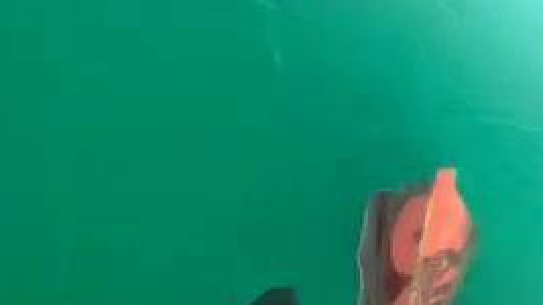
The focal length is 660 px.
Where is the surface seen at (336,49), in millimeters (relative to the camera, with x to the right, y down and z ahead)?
(24, -37, 240)

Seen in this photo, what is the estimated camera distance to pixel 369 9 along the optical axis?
9.28 inches

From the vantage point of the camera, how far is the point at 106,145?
267 millimetres

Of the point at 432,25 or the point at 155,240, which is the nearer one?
the point at 432,25

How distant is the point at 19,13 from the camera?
272 mm

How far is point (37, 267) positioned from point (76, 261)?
1.8cm

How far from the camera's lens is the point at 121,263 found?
0.27 metres

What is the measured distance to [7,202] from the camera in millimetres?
281

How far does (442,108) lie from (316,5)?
58 millimetres

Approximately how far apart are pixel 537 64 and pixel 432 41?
38 millimetres

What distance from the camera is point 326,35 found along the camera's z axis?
241 mm

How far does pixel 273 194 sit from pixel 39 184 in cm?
9.5

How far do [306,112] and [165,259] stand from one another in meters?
0.08

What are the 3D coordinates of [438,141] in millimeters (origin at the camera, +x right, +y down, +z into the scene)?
(60, -4, 232)

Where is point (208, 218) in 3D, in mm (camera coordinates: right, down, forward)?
(-23, 26, 259)

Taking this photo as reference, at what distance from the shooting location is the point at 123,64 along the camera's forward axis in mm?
262

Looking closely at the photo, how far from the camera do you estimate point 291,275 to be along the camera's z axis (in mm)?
252

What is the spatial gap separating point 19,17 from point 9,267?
0.10 meters

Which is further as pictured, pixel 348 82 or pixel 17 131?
pixel 17 131

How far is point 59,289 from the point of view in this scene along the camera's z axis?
0.919 feet

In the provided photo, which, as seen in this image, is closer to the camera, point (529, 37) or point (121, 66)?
point (529, 37)
